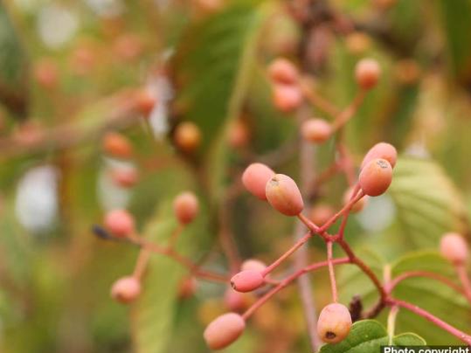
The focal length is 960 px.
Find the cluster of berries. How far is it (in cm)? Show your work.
Position in the image: (294, 207)
Edges: (218, 349), (382, 142)
Size in the image = sqrt((382 - 218)**2 + (349 - 142)**2) = 264 px
Real size ~ 5.0 cm
Distance = focal length * real size / size in the image = 960 * 5.0 / 264 = 18.2 cm
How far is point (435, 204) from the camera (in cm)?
25.6
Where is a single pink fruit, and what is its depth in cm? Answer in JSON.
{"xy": [224, 330], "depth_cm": 19.1}
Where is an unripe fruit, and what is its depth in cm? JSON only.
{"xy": [284, 195], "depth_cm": 17.9}
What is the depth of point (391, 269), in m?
0.217
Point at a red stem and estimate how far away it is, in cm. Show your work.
Position in the image: (288, 282)
Edges: (242, 314), (348, 258)
Size in the image = sqrt((348 - 242)**2 + (314 - 258)**2) = 120 px
Real size ~ 2.4 cm
Distance = focal length * real size / size in the image = 960 * 2.4 / 120 = 19.2 cm
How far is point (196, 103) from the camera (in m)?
0.286
